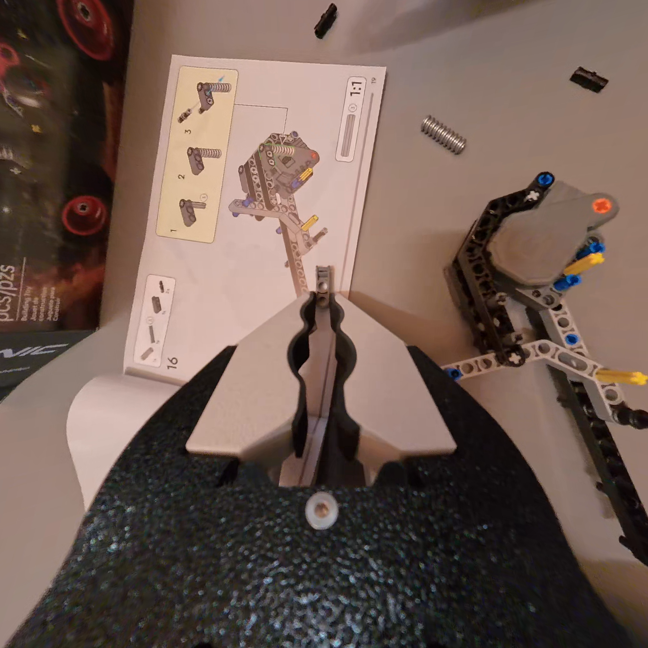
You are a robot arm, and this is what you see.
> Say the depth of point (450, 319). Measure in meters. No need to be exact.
About 0.15 m
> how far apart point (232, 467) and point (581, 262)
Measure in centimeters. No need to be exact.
About 15 cm
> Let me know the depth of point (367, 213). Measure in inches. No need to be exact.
About 6 in
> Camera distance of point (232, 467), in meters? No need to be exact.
About 0.06 m
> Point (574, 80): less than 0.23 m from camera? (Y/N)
Y
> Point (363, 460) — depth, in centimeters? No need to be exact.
About 7 cm
